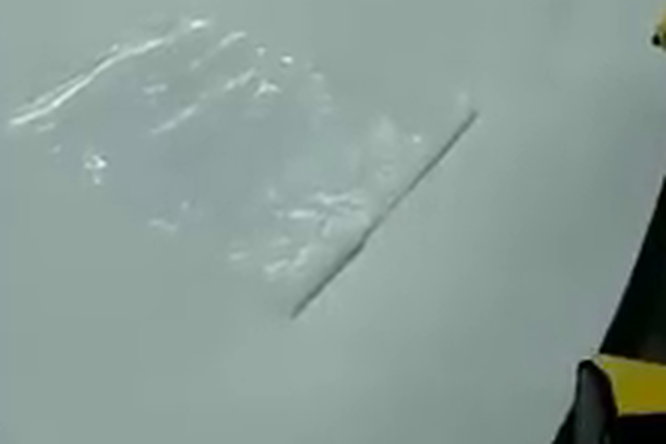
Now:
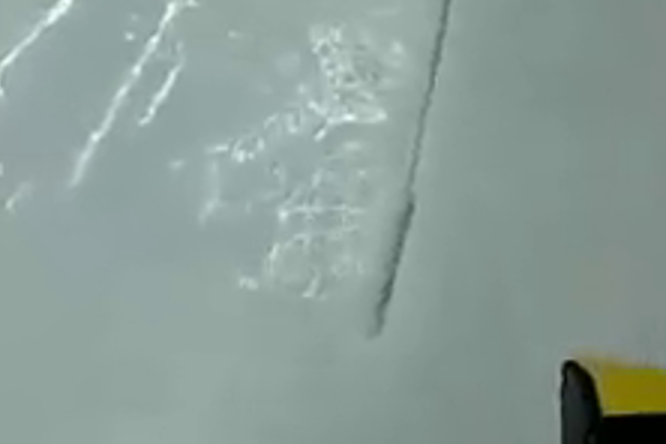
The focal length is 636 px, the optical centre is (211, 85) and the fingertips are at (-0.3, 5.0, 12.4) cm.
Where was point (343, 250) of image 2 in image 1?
[295, 260]
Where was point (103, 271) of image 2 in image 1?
[115, 223]
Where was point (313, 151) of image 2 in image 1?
[308, 191]
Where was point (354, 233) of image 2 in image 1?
[309, 252]
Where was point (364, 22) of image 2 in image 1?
[393, 119]
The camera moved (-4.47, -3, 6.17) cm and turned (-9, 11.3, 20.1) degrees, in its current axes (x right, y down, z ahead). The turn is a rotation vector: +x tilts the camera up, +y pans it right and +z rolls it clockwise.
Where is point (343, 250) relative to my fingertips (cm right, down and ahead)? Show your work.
Same point in image 1: (295, 260)
Lens distortion: small
With the camera's turn undone = (295, 260) rotated by (9, -11.3, -20.1) degrees = (207, 140)
Shift in x = 207 − 343 = -136 px
Pixels from centre = 207 − 211 = -4 px
Depth = (focal length × move right − pixels from centre × move ahead) ÷ shift = (636 × (-4.47) − (-4) × 6.17) ÷ (-136) = (-2842.92 − (-24.68)) ÷ (-136) = -2818.24 ÷ (-136) = 20.7 cm
Right of the camera ≈ 4.5 cm
Down from the camera ≈ 5.6 cm
From the fingertips = (right, down, depth) − fingertips = (4.5, 5.6, 20.7) − (-0.3, 5.0, 12.4) = (4.8, 0.6, 8.3) cm
If I closed now, would that point be between the fingertips? no
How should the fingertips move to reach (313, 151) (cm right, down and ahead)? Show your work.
Same point in image 1: (308, 191)
Lens distortion: small
With the camera's turn undone = (308, 191) rotated by (9, -11.3, -20.1) degrees = (196, 74)
Shift in x = 196 − 313 = -117 px
Pixels from centre = 196 − 211 = -15 px
Depth = (focal length × move right − pixels from centre × move ahead) ÷ shift = (636 × (-4.47) − (-15) × 6.17) ÷ (-117) = (-2842.92 − (-92.55)) ÷ (-117) = -2750.37 ÷ (-117) = 23.5 cm
Right of the camera = (x − centre x) × depth ÷ focal length = (313 − 211) × 23.5 ÷ 636 = 3.8 cm
Down from the camera = (y − centre y) × depth ÷ focal length = (151 − 85) × 23.5 ÷ 636 = 2.4 cm
From the fingertips = (right, down, depth) − fingertips = (3.8, 2.4, 23.5) − (-0.3, 5.0, 12.4) = (4.1, -2.6, 11.1) cm
If I closed now, would that point be between the fingertips? no
